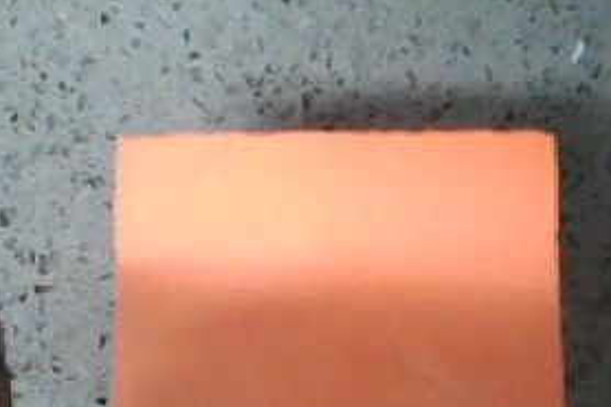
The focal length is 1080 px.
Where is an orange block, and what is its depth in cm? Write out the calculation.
Pixel: (341, 375)
Edges: (115, 383), (561, 377)
Size in the image = √((561 - 115)² + (383 - 377)²) = 446 px
Real size ≈ 5.8 cm
Depth = focal length · real size / size in the image = 1080 · 5.8 / 446 = 14.0 cm
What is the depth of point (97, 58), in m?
0.21
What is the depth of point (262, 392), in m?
0.14
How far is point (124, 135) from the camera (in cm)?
20.7
